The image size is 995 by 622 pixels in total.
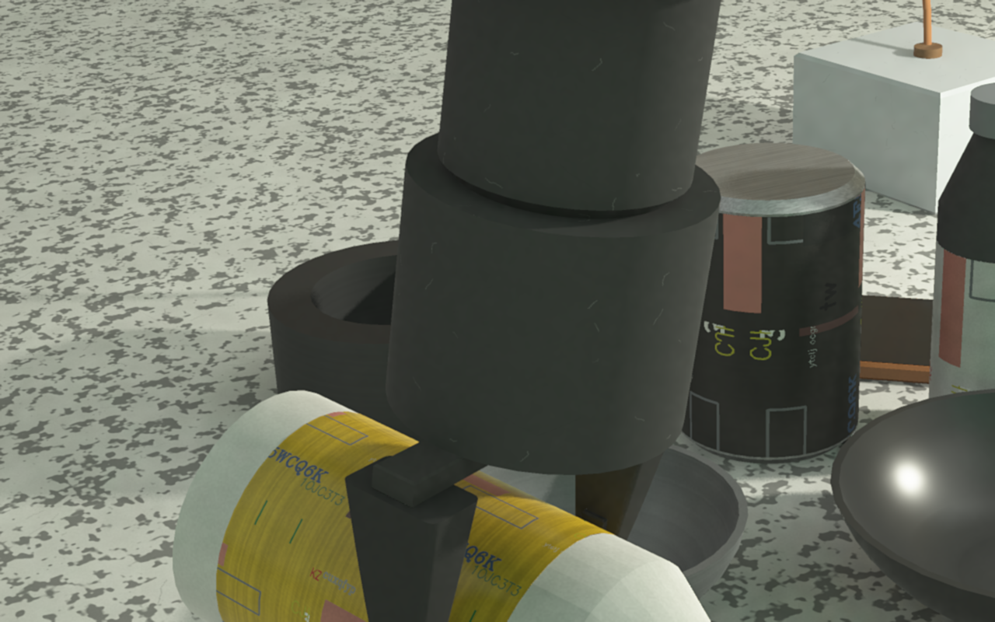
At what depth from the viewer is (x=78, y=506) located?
0.712m

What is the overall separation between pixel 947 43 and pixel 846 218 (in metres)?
0.361

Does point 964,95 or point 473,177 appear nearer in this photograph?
point 473,177

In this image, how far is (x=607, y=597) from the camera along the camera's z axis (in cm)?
39.1

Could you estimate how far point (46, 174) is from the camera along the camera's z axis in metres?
1.084

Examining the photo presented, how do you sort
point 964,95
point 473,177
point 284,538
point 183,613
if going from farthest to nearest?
point 964,95, point 183,613, point 284,538, point 473,177

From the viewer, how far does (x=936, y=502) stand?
65.7 centimetres

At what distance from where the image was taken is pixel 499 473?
25.96 inches

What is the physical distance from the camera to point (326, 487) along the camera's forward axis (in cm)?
42.5

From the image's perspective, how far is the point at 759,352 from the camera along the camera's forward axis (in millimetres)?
690

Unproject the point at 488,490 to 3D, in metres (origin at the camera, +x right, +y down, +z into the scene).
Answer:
(-0.002, 0.042, 0.424)

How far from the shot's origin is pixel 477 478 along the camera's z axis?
0.430 m

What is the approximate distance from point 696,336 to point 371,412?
36.4cm

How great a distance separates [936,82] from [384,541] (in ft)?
2.097

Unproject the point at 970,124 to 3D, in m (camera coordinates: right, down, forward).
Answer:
(0.174, -0.069, 0.671)

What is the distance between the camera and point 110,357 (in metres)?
0.839

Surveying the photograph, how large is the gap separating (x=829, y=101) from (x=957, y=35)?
9.0 cm

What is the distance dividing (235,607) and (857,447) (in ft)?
0.930

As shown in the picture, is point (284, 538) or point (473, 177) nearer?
point (473, 177)

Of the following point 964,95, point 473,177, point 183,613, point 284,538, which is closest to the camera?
point 473,177

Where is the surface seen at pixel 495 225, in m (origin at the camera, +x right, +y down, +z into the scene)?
(0.000, -0.017, 0.351)

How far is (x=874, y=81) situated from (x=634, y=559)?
60.3cm
